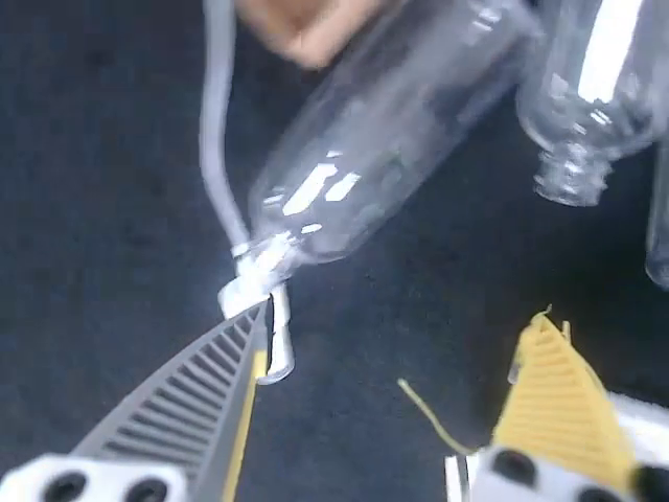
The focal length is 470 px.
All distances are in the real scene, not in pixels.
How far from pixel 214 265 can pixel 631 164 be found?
16.5 cm

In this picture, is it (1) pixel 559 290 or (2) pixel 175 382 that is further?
(1) pixel 559 290

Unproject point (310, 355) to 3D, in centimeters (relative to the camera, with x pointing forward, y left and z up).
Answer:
(21.2, 0.5, -4.9)

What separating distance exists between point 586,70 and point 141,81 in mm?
155

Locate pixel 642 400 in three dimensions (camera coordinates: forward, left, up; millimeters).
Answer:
(206, -139, -67)

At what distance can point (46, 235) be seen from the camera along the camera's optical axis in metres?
0.20

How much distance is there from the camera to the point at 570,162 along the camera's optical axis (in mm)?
169

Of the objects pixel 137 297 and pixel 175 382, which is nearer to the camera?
pixel 175 382

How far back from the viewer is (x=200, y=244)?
198mm

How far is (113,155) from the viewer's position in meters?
0.19

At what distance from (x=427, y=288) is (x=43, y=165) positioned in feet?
0.54

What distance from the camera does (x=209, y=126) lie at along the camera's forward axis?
0.18 m

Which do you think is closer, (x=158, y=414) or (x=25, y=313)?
(x=158, y=414)

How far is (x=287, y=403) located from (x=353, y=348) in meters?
0.04

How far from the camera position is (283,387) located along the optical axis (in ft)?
0.72

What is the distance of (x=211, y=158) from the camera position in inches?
7.30

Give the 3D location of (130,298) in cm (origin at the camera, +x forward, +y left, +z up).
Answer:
(20.9, 8.4, -2.4)

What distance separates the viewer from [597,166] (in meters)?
0.17

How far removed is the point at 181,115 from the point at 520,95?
4.87 inches

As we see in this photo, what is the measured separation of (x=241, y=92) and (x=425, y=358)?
134mm

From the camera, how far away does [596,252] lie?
0.19m
